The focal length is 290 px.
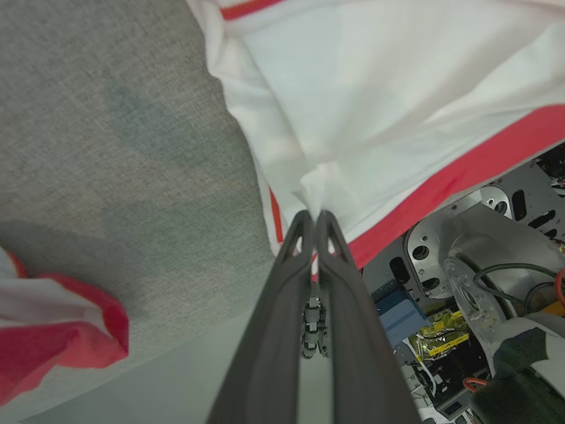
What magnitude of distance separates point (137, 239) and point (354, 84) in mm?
127

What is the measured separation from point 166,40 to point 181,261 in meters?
0.104

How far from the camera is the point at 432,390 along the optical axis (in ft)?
1.892

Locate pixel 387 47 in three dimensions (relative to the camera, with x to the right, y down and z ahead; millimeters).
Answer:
(47, -74, 122)

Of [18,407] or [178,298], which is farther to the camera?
[18,407]

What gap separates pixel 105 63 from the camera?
0.106 m

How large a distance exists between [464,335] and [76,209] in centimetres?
65.1

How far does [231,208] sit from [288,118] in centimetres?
5.2

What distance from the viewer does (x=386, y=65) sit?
12.5cm

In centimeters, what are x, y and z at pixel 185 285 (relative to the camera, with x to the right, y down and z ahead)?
(-5.5, 4.2, 16.9)

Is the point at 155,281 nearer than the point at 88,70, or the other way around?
the point at 88,70

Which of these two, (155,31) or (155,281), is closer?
(155,31)

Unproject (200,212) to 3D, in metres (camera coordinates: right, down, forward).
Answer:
(-0.040, 0.000, 0.145)

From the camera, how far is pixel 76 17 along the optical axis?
99 mm

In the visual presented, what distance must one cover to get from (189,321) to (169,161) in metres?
0.107

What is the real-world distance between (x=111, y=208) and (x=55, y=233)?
0.095 ft

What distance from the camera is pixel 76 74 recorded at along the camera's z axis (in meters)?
0.107

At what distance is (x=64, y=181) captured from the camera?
0.126 metres

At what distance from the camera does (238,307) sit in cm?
18.6

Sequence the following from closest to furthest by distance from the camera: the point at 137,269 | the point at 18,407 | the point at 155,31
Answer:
the point at 155,31 < the point at 137,269 < the point at 18,407

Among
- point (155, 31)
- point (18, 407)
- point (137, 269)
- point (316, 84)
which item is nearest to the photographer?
point (155, 31)

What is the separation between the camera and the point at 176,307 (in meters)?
0.177

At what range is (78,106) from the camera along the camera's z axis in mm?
112
